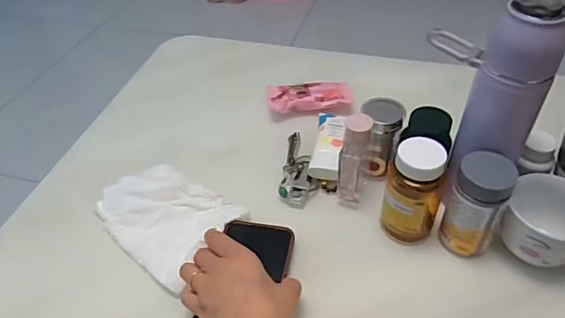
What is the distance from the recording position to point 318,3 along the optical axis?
199.1 cm

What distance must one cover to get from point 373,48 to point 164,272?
6.278 ft

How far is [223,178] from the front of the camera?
0.58m

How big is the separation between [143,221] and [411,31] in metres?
1.93

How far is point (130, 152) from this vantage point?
597 mm

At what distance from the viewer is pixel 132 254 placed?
1.600 feet

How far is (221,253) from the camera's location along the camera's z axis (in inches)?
16.19

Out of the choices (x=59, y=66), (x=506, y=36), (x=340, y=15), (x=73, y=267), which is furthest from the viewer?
(x=340, y=15)

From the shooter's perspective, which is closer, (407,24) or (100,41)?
(100,41)

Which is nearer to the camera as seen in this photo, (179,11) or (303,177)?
(303,177)

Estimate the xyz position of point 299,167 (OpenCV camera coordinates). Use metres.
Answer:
(0.021, 0.011, 0.568)

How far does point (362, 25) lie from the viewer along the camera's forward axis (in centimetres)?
211.9

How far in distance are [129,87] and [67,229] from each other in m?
0.27

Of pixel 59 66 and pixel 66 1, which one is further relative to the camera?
pixel 66 1

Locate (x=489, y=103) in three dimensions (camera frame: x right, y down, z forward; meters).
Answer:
(0.195, -0.052, 0.427)

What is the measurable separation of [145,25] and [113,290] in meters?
1.69

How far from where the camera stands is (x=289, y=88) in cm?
66.1

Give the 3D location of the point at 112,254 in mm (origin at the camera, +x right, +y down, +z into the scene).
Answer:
(-185, 104, 495)

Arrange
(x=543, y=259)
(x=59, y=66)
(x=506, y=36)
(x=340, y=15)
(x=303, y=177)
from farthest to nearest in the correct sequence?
(x=340, y=15)
(x=59, y=66)
(x=303, y=177)
(x=543, y=259)
(x=506, y=36)

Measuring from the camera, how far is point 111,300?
0.48 m

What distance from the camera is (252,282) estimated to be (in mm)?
385

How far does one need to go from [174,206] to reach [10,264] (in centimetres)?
17.8

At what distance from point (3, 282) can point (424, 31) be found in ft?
6.72
